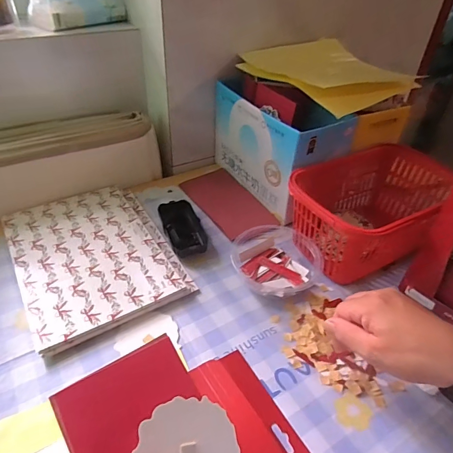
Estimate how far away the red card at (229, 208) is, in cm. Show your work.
Edge pixels: (180, 184), (278, 223)
Actual size ~ 18.2 cm
Size in the image = sqrt((278 - 180)**2 + (223 - 184)**2) = 105 px
Focal length ~ 360 px
Depth = focal length * actual size / size in the image = 360 * 18.2 / 105 = 62.4 cm
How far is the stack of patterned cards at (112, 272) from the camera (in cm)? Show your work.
Edge pixels: (29, 332), (182, 263)
Actual size ~ 23.1 cm
Size in the image = sqrt((182 - 29)**2 + (332 - 263)**2) = 168 px
Depth = focal length * actual size / size in the image = 360 * 23.1 / 168 = 49.5 cm
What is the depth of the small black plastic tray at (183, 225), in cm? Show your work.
Edge pixels: (170, 201), (195, 254)
Actual size ~ 8.7 cm
Size in the image = sqrt((195 - 170)**2 + (254 - 201)**2) = 59 px
Depth = focal length * actual size / size in the image = 360 * 8.7 / 59 = 53.1 cm
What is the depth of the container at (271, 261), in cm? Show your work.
Edge pixels: (230, 259), (323, 259)
Actual size ~ 12.7 cm
Size in the image = 323 - 230 = 93 px
Depth = focal length * actual size / size in the image = 360 * 12.7 / 93 = 49.2 cm
